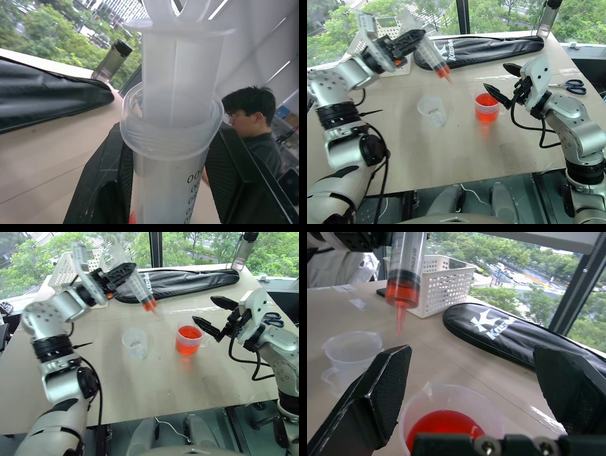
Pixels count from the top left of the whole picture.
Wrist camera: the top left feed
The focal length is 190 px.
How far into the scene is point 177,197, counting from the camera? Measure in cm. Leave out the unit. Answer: 8.4
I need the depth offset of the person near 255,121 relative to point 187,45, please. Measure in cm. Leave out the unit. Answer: 80.7
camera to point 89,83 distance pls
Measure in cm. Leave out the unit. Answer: 52.5
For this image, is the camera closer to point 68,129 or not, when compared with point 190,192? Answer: no
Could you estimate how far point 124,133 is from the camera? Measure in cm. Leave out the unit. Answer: 7.1
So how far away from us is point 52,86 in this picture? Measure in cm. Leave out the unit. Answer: 40.5
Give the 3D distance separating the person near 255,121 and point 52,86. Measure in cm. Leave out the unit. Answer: 84.7
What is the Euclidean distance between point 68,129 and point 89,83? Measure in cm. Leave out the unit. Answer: 18.2
